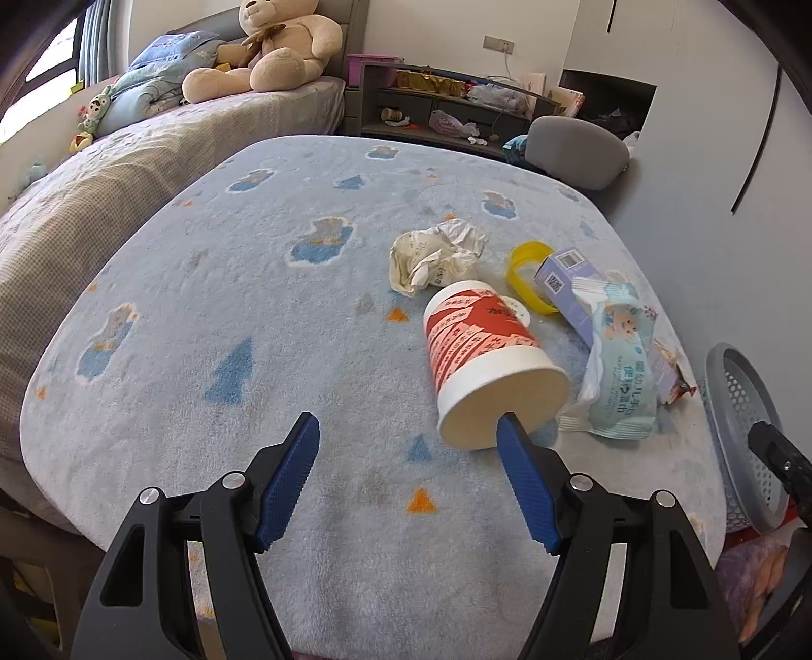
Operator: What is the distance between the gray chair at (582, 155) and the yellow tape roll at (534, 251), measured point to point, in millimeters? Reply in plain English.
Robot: That's roughly 792 mm.
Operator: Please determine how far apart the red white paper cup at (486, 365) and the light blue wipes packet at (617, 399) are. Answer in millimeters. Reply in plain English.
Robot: My estimate is 107 mm.
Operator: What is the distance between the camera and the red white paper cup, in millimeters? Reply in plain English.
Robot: The camera is 133 mm from the red white paper cup.
